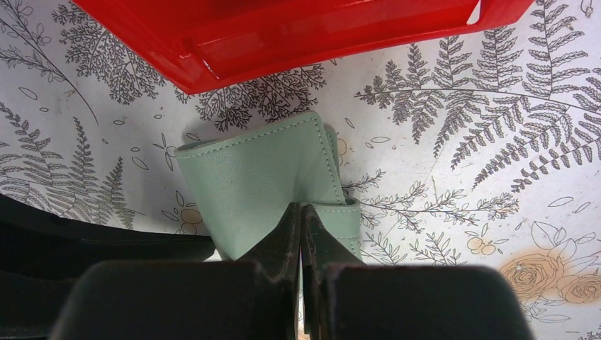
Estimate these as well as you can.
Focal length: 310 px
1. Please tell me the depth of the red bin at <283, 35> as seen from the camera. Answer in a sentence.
It's 9.7 cm away.
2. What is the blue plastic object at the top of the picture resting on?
The plastic object at the top is red, not blue; it's on a plant-patterned surface.
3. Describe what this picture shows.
A black gripper points down at a stitched, folded item on a plant-patterned surface, with a red plastic object at the top and a black object on the left.
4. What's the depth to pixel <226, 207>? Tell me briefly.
Approximately 15.7 cm.
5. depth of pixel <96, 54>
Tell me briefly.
Approximately 14.0 cm.
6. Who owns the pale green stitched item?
The photo can't tell me who owns it.
